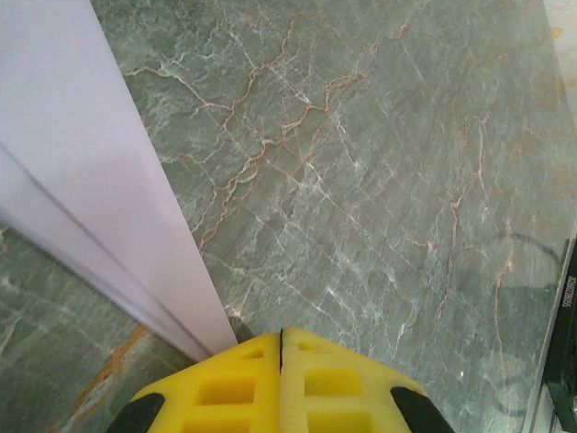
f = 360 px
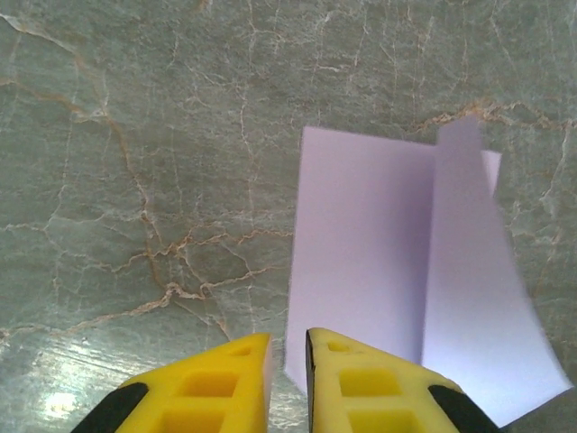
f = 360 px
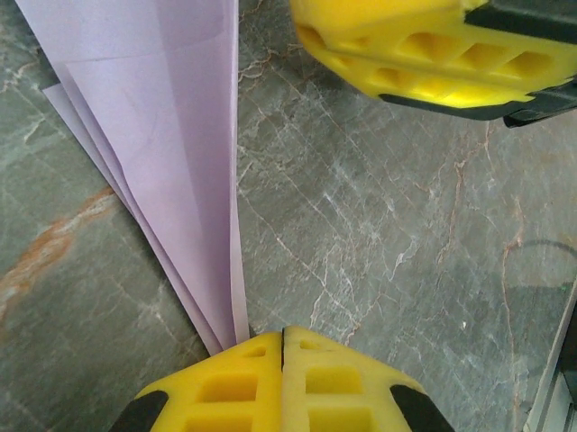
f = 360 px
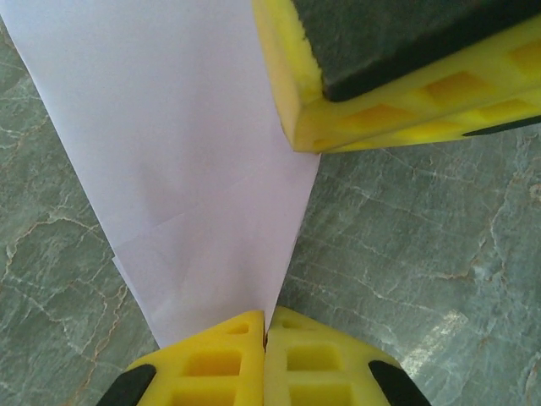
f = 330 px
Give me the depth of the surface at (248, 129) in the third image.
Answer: 4.2 in
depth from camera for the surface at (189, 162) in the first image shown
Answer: 3.5 in
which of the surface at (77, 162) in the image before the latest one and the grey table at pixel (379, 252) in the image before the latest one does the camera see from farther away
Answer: the grey table at pixel (379, 252) in the image before the latest one
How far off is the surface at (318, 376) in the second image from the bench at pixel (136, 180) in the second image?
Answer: 3.6 in
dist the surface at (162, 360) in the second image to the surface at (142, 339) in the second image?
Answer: 0.5 in
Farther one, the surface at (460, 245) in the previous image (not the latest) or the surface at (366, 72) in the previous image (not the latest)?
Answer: the surface at (460, 245) in the previous image (not the latest)
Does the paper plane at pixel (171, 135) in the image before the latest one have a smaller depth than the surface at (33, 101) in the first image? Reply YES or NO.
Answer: NO
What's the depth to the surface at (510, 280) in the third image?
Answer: 8.2 in
